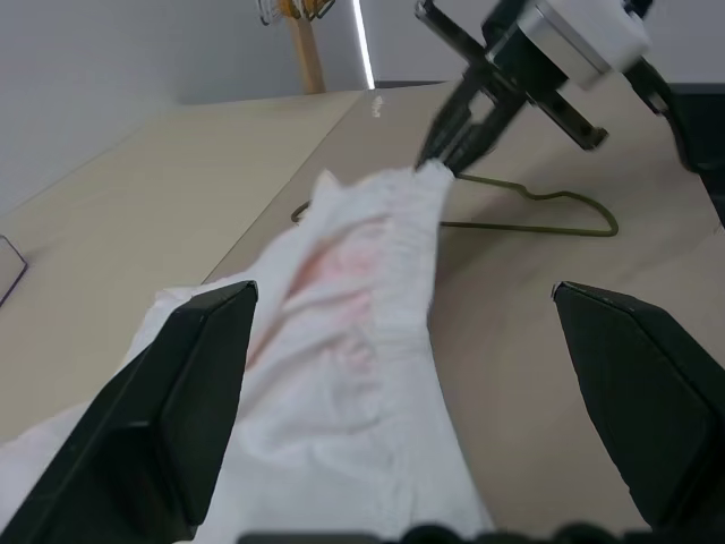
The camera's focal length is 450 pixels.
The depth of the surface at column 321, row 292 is 28.4 cm.
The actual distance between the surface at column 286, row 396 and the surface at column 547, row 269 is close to 18.5 cm.
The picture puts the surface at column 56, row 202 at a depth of 56.0 cm.
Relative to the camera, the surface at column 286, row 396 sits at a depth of 23.8 cm.
